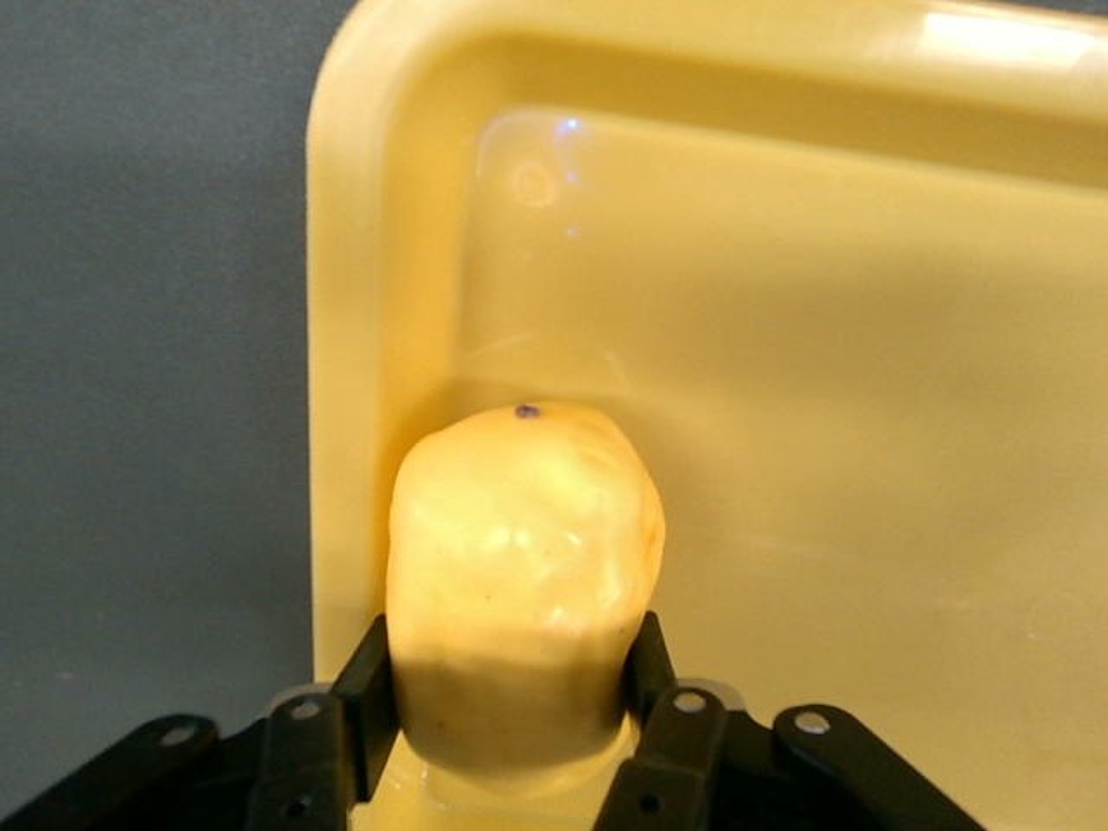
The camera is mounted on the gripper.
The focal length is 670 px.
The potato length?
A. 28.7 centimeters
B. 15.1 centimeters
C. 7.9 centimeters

C.

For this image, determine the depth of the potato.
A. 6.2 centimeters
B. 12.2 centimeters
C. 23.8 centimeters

B.

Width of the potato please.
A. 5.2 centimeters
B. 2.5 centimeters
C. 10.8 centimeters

A.

